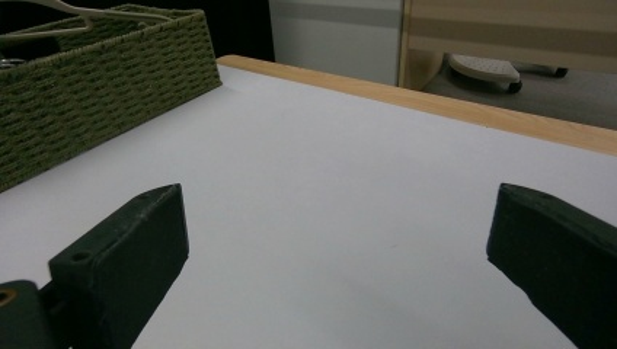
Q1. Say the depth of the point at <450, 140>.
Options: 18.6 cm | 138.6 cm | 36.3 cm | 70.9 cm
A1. 36.3 cm

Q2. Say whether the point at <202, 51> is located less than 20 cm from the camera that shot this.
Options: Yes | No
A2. No

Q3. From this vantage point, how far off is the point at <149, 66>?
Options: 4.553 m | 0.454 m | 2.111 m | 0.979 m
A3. 0.454 m

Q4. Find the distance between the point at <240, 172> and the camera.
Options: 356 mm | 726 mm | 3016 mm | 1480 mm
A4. 356 mm

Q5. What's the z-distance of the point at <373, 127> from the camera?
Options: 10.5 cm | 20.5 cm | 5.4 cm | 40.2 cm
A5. 40.2 cm

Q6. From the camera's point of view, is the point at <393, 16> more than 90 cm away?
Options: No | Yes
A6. Yes

